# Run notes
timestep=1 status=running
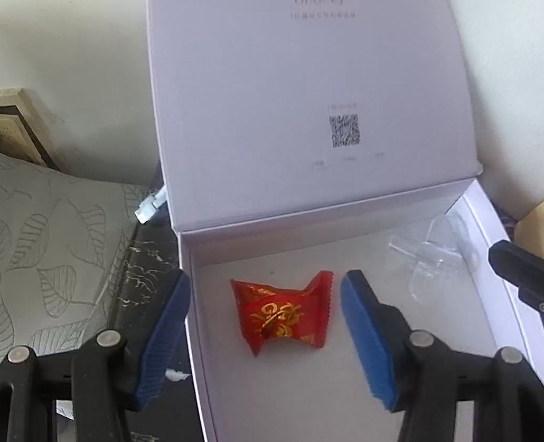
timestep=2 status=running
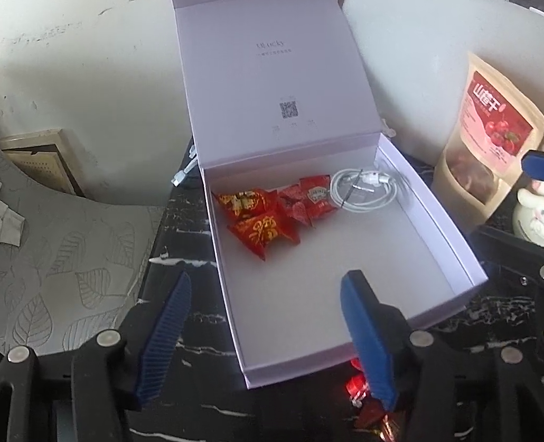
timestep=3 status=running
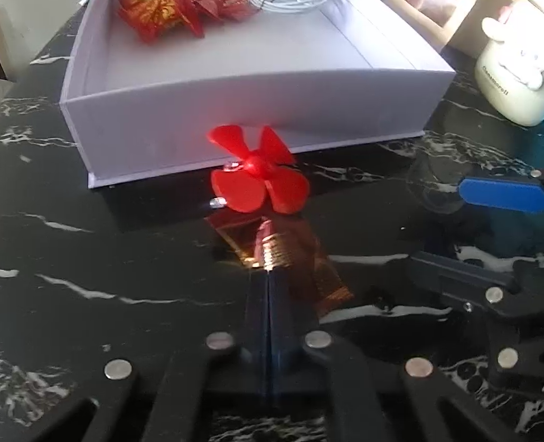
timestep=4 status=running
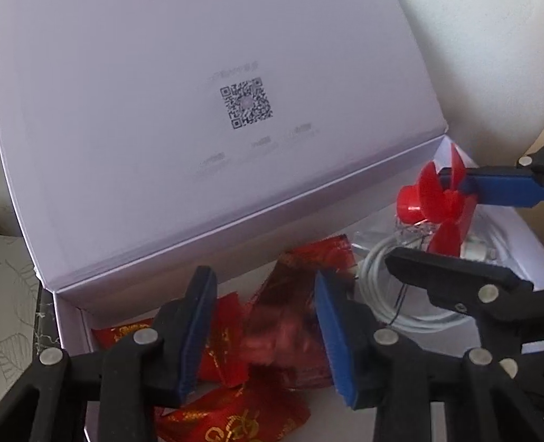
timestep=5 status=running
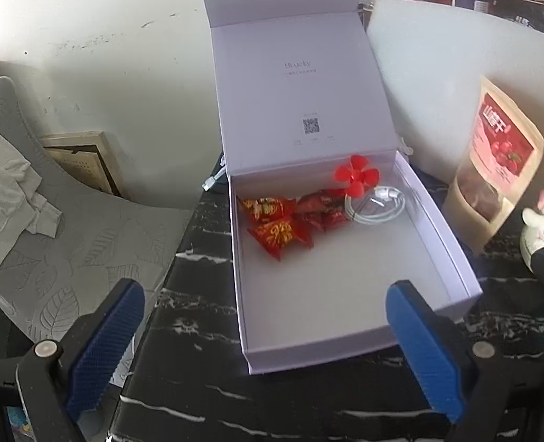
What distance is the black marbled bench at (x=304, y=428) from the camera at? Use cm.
Around 24.4 centimetres
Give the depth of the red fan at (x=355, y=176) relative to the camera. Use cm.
Around 38.2 centimetres
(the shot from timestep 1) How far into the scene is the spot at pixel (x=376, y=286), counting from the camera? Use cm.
Around 23.0 centimetres
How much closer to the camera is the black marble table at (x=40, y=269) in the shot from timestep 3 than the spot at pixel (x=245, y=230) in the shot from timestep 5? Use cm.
26.6 centimetres
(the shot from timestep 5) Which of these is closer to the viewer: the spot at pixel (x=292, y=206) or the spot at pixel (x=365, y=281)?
The spot at pixel (x=365, y=281)
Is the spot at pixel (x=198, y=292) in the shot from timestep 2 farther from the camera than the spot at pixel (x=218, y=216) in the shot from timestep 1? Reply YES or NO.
YES
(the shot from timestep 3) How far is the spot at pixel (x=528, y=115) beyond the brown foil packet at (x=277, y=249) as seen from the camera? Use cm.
Around 8.6 centimetres
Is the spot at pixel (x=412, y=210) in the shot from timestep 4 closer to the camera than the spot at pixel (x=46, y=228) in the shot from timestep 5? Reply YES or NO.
YES
